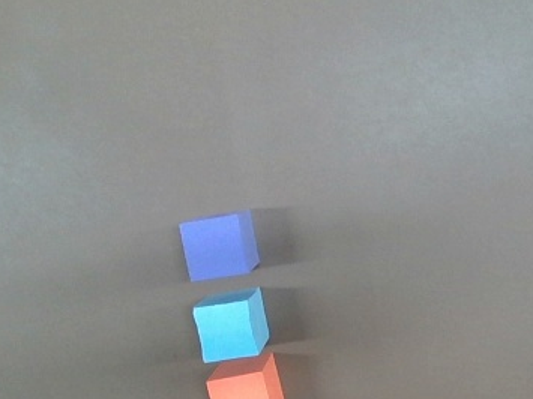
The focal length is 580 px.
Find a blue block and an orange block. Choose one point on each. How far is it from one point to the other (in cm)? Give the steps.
Blue block: at (218, 242), depth ≈ 57.3 cm
Orange block: at (245, 389), depth ≈ 60.8 cm
Offset across the image ≈ 15.4 cm
Depth offset = 60.8 − 57.3 = 3.5 cm
Straight-line distance = √(offset across the image² + depth offset²) = √(15.4² + 3.5²) = 15.8 cm
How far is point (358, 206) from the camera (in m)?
0.622
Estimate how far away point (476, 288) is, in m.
0.633
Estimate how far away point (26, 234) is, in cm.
65.1
